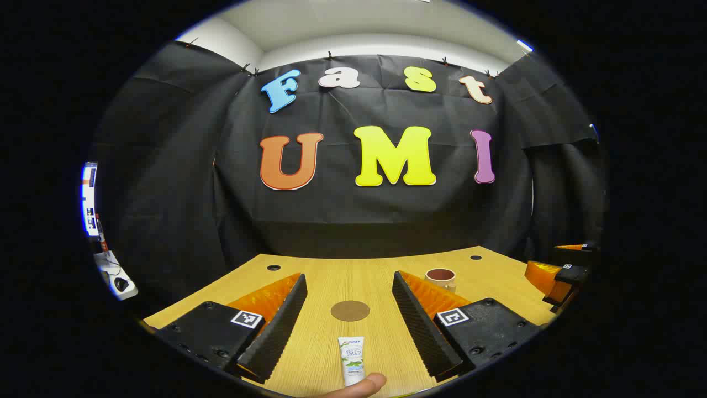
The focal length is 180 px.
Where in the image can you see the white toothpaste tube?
(352, 360)

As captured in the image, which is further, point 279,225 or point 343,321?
point 279,225

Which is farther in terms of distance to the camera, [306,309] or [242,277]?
[242,277]

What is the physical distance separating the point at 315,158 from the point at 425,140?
0.485 m

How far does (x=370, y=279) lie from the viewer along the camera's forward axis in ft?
1.668

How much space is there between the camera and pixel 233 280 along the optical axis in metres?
0.429

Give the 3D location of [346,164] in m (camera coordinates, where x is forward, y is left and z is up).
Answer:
(0.691, 0.021, 0.174)

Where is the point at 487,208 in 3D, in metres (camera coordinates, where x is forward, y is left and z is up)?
(0.663, -0.652, -0.032)

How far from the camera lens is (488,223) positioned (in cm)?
66.4

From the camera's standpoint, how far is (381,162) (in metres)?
0.688

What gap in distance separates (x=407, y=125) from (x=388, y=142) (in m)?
0.148

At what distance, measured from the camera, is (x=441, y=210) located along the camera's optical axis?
67.6 centimetres

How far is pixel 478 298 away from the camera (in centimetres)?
30.8

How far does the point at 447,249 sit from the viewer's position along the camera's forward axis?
683 mm

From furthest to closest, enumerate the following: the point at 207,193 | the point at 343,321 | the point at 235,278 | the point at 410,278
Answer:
the point at 207,193 > the point at 235,278 > the point at 343,321 > the point at 410,278

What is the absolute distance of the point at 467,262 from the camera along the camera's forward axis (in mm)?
549

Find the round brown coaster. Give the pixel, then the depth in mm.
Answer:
[350, 310], 345 mm

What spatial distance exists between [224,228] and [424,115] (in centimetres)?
111.2

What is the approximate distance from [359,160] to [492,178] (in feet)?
2.123
